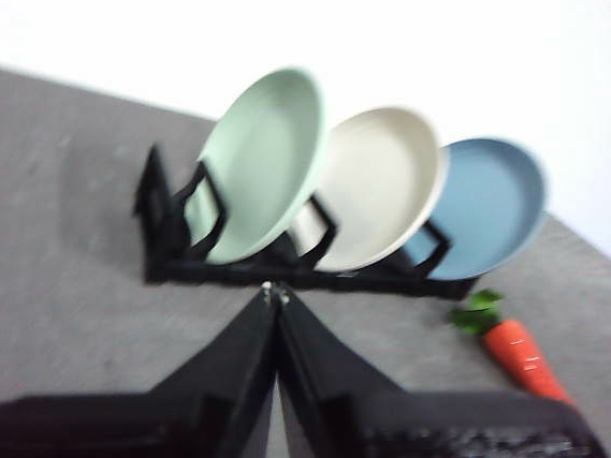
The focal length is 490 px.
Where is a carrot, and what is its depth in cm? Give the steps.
Position in the image: (509, 342)
Edges: (515, 380), (543, 357)
Size in the image = sqrt((543 - 515)^2 + (380 - 357)^2) = 36 px
True size ≈ 3.8 cm
Distance from the camera = focal length * true size / size in the image = 490 * 3.8 / 36 = 51.7 cm
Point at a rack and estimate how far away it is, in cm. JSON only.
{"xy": [173, 259], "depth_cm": 44.3}
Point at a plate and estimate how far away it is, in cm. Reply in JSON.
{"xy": [490, 206], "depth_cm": 60.7}
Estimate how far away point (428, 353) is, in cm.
49.1
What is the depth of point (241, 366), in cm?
8.7
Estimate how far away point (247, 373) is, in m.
0.085
